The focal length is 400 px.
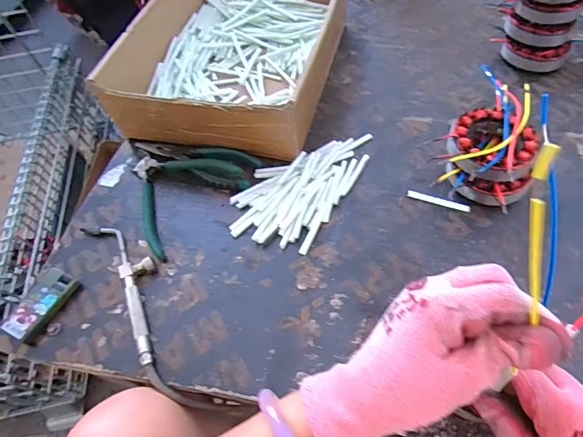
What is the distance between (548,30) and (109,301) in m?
0.607

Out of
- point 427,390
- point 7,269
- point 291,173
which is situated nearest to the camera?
point 427,390

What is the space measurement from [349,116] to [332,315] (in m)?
0.266

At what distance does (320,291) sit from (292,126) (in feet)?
0.582

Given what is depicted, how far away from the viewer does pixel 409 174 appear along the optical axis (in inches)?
17.89

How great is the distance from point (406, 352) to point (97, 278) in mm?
339

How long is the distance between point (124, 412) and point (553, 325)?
0.306 m

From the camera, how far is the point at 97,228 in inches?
17.91

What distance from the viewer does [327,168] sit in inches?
18.15

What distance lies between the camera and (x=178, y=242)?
444 millimetres

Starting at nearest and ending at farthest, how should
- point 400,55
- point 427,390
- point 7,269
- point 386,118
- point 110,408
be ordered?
point 427,390 < point 110,408 < point 386,118 < point 400,55 < point 7,269

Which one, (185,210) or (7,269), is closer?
(185,210)

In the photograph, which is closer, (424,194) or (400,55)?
(424,194)

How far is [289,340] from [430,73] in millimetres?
416

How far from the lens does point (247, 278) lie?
408 millimetres

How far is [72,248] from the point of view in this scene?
447 millimetres

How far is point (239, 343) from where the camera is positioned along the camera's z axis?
0.376 m

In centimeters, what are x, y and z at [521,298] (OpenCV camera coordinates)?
(11.9, 4.1, 20.1)

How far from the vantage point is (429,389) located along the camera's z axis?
0.211 meters

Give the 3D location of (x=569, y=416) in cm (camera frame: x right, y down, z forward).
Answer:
(15.6, 11.1, 21.7)

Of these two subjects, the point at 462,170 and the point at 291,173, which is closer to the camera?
the point at 462,170

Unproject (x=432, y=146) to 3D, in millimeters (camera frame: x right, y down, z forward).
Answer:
(172, -87, 470)

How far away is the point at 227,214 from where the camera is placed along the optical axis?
452mm
